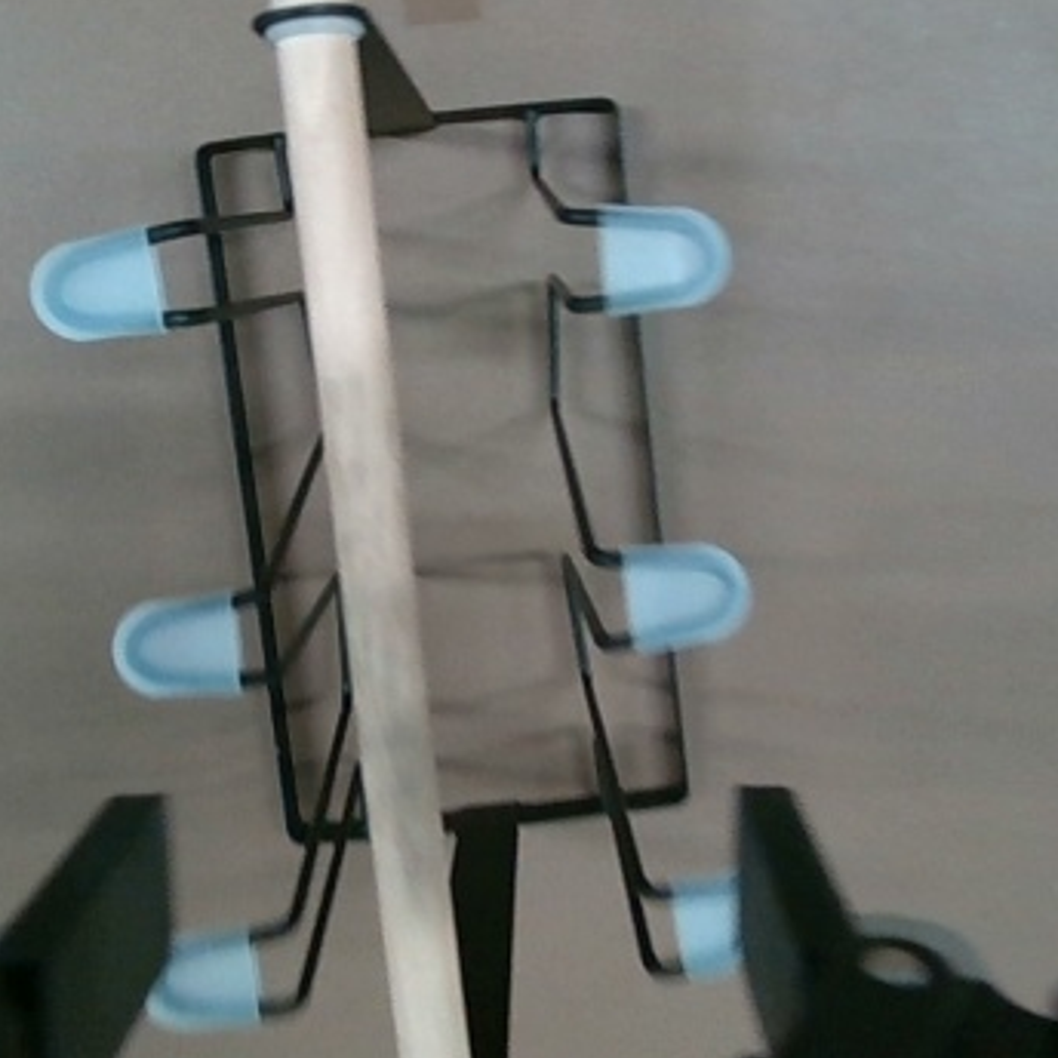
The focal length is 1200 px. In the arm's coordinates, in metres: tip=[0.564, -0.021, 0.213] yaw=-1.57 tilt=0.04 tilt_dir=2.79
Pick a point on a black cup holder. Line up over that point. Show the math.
Black cup holder: pixel (459, 496)
Going straight down, the gripper lands at: (506, 492)
Error right in the picture: about -0.015 m
Error up in the picture: about -0.001 m
Picture right, in the arm's axes = (cos(yaw), sin(yaw)) = (cos(-1.57), sin(-1.57)) = (0.001, -1.000)
Picture up, in the arm's axes = (-sin(yaw), cos(yaw)) = (1.000, 0.001)
Move = error right * picture right + error up * picture up = -0.015 * (0.001, -1.000) + (-0.001) * (1.000, 0.001) = (-0.001, 0.015) m
Target = tip + move = (0.564, -0.021) + (-0.001, 0.015) = (0.563, -0.006) m
Length of the move = sqrt((-0.001)^2 + 0.015^2) = 0.015 m
Lined up to begin with (within 0.02 m)? 0.015 < 0.02, so yes
